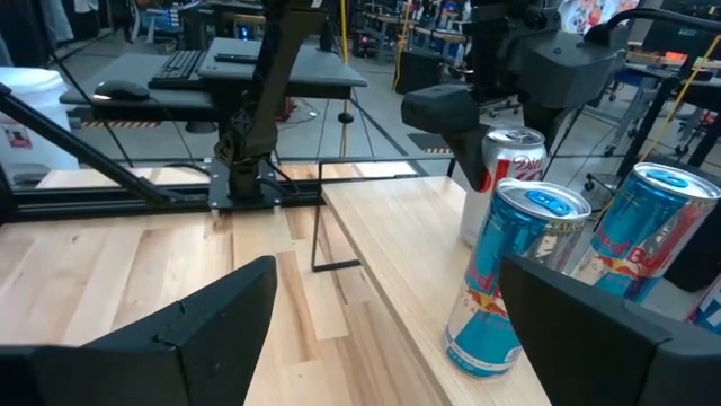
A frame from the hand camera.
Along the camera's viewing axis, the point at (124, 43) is 15.0 ft out.
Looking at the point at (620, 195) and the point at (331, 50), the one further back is the point at (331, 50).
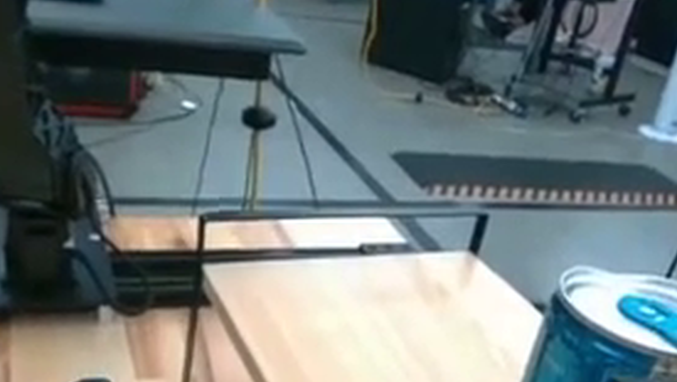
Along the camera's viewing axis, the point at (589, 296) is 0.8 ft out.
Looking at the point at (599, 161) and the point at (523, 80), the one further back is the point at (523, 80).
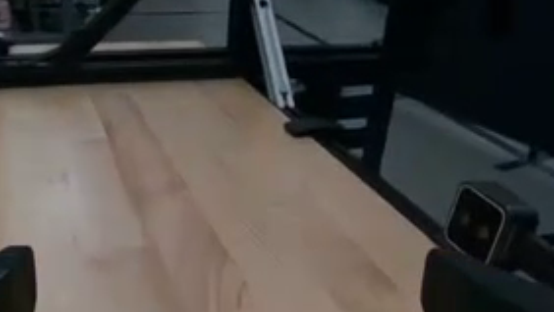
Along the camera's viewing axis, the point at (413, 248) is 1.5 ft out.
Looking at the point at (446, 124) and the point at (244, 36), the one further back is the point at (446, 124).
